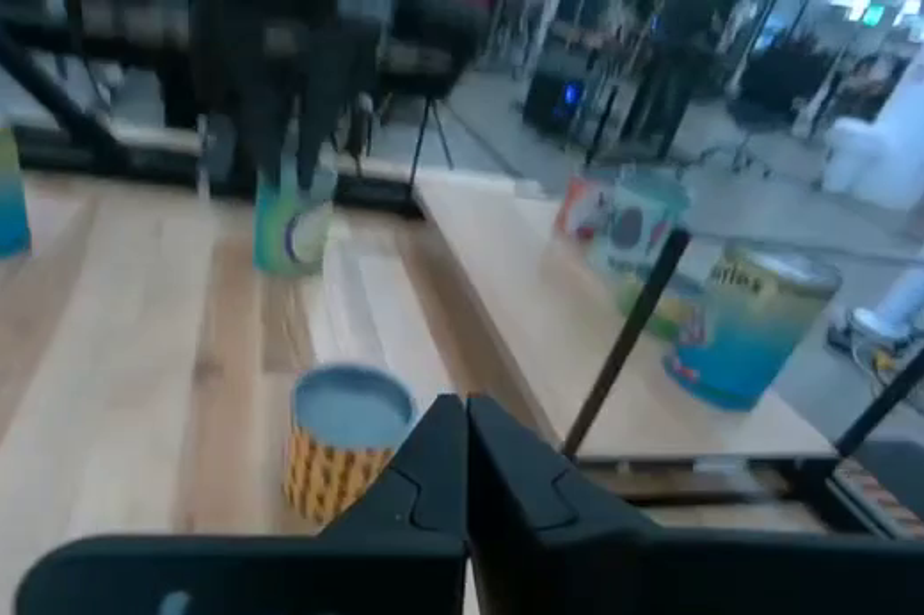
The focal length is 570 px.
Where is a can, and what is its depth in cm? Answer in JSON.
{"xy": [768, 292], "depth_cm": 33.7}
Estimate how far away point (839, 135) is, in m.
4.516
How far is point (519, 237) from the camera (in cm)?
56.2
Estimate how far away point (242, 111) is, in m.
0.267
